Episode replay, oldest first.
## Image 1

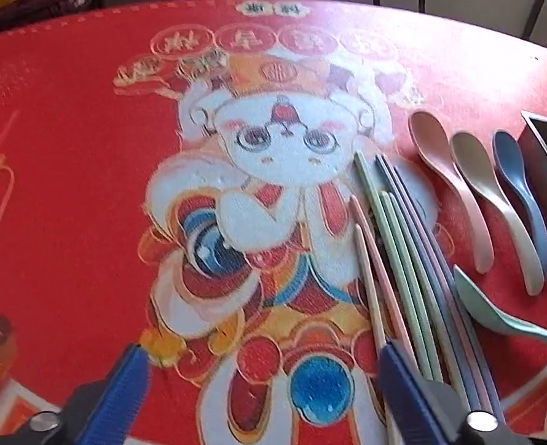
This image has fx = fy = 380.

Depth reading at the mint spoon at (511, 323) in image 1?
About 0.194 m from the camera.

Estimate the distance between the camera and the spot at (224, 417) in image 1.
The camera is 0.178 m from the spot at (224, 417) in image 1.

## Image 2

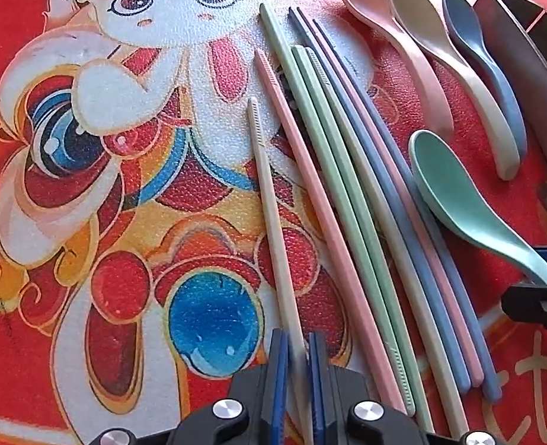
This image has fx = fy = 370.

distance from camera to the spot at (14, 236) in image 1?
It's roughly 0.233 m from the lens.

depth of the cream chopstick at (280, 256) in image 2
The depth is 0.140 m.

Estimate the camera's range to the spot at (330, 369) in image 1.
The camera is 0.197 m from the spot at (330, 369) in image 1.

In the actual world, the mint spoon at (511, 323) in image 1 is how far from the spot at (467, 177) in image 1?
Estimated: 0.129 m.

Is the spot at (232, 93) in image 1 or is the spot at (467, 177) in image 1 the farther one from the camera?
The spot at (232, 93) in image 1, I'd say.

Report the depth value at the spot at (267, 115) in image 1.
Around 0.318 m.

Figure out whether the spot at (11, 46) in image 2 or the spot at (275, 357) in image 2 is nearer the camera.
The spot at (275, 357) in image 2 is the nearer one.

